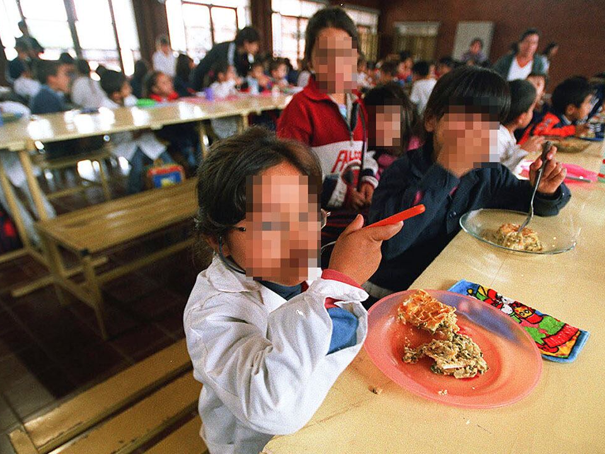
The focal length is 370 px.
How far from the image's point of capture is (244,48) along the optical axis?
4819mm

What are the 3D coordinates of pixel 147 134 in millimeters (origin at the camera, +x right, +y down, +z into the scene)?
(-1519, -910, 3786)

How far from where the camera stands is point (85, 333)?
213cm

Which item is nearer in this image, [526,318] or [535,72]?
[526,318]

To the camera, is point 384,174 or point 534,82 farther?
point 534,82

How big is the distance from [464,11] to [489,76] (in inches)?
476

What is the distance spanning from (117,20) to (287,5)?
165 inches

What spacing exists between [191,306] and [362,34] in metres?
1.42

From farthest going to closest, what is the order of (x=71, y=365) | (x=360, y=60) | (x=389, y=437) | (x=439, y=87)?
(x=71, y=365) > (x=360, y=60) > (x=439, y=87) > (x=389, y=437)

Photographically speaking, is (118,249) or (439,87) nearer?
(439,87)

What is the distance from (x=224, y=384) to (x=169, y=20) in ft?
27.7

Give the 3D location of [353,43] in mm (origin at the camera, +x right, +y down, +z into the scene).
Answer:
(204, -726, 1465)

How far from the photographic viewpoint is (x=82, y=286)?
92.9 inches

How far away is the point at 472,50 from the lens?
32.7 feet

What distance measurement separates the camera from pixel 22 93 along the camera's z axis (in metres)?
4.42

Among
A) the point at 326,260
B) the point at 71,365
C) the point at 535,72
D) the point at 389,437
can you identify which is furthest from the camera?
the point at 535,72

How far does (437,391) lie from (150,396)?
0.89 m

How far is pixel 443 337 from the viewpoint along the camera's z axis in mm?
754

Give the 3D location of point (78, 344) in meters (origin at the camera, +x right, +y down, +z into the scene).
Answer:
(-1.18, 0.62, 2.05)

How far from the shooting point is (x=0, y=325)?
2.23 meters

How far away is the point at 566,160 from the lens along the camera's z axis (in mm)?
2144

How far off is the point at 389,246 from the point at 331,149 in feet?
2.14

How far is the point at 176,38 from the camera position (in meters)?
7.79
